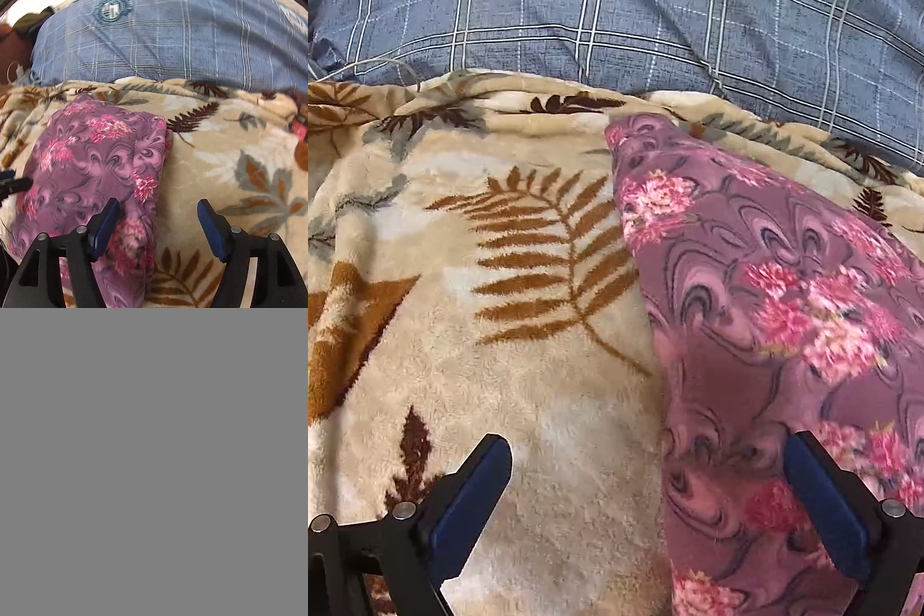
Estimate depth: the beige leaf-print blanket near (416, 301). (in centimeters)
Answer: 19.9 centimeters.
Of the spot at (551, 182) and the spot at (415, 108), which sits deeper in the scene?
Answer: The spot at (415, 108).
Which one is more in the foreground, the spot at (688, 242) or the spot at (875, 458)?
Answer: The spot at (875, 458).
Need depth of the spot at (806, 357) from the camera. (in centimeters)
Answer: 12.9 centimeters.
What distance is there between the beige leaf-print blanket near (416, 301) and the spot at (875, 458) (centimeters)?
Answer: 25.9 centimeters.
